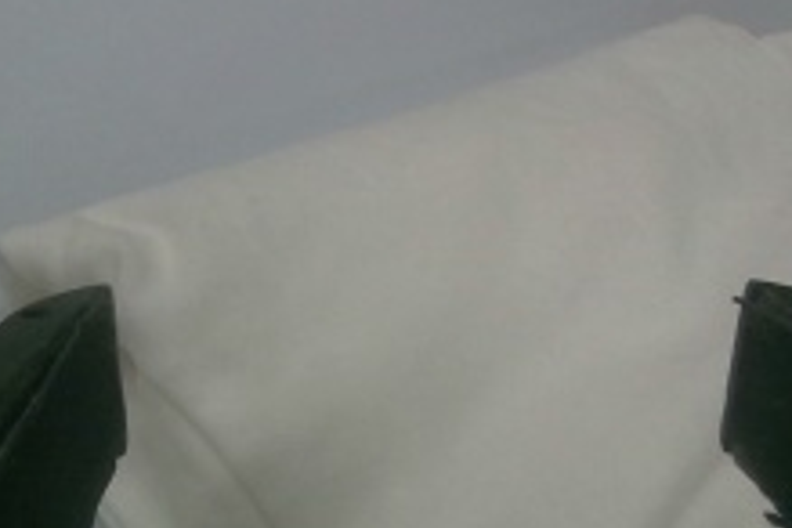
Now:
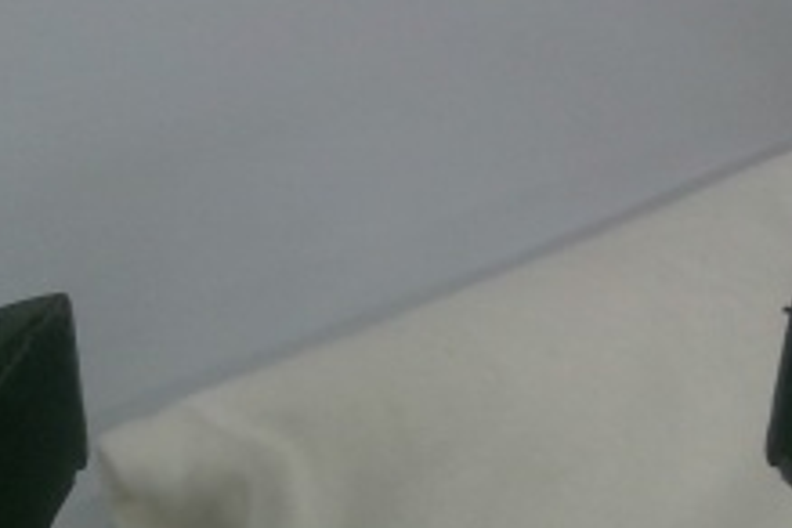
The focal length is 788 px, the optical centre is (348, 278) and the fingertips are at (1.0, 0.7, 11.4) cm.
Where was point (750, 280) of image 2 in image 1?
[597, 125]
